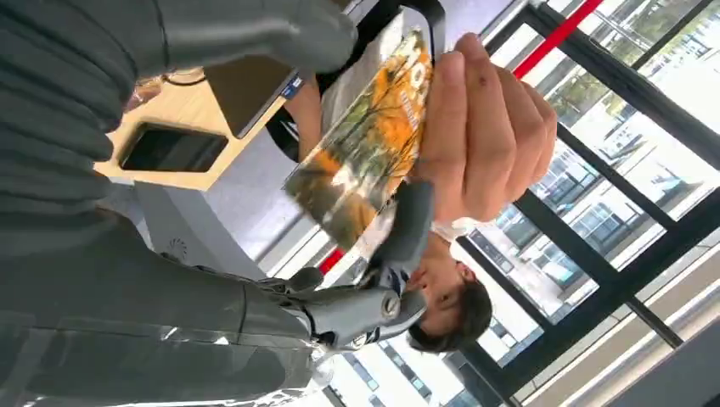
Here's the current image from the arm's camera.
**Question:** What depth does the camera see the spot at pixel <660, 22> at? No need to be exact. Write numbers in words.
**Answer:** two hundred eighty-five centimetres

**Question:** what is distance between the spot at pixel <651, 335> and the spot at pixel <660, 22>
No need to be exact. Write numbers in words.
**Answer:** two hundred fifty-seven centimetres

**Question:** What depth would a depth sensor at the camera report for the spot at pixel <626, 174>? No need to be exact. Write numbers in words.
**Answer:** two hundred ninety-three centimetres

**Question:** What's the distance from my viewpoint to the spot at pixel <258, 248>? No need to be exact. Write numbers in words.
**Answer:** three hundred forty-two centimetres

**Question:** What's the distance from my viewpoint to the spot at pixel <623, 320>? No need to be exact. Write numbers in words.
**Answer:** three hundred thirty-two centimetres

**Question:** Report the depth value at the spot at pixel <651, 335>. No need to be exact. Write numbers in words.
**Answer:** three hundred eleven centimetres

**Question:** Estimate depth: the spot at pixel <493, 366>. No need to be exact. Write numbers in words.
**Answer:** three hundred twenty-four centimetres

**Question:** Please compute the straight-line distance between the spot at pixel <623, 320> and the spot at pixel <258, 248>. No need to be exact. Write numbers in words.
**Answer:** three hundred forty-two centimetres

